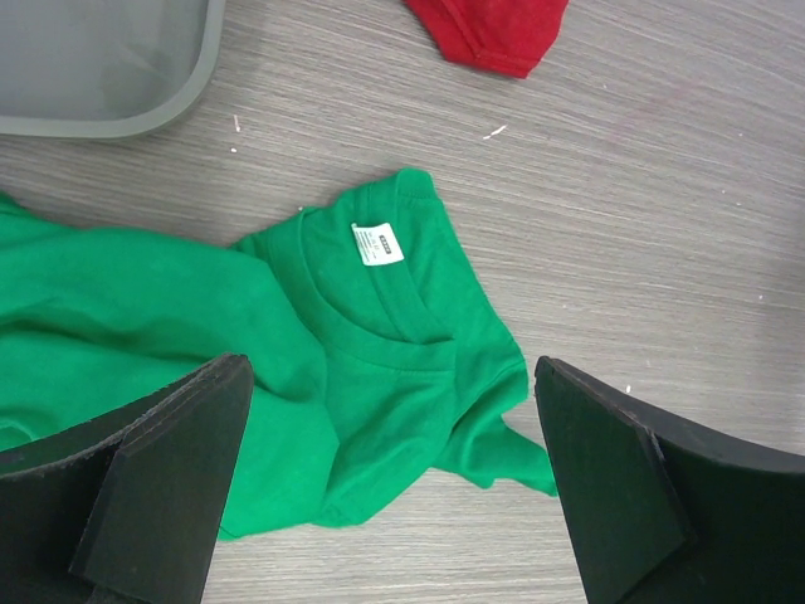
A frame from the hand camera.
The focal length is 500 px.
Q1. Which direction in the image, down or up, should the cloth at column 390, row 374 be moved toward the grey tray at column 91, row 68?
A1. up

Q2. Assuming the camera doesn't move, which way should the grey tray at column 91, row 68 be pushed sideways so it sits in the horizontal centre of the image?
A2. right

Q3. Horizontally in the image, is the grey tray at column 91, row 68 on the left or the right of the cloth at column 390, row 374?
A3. left

